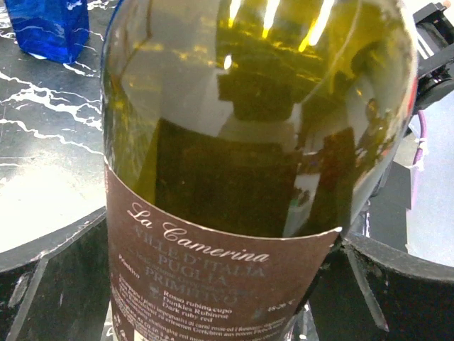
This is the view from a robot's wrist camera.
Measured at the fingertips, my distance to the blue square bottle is 0.264 metres.
